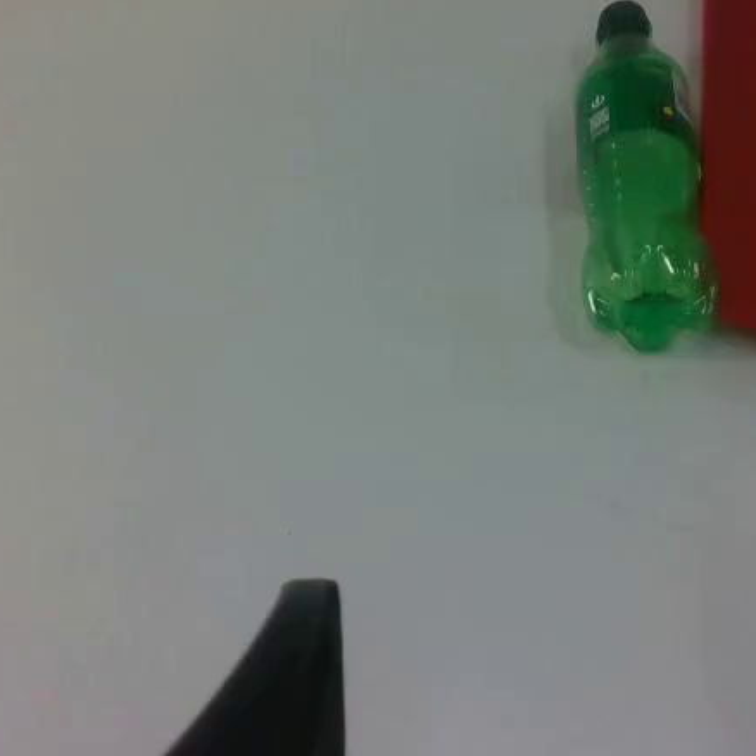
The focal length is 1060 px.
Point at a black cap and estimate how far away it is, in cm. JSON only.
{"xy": [625, 18], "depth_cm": 62.3}
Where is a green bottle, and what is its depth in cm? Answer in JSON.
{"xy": [648, 280], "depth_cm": 48.1}
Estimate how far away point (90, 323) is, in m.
0.53
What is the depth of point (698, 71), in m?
0.64
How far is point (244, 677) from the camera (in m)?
0.09
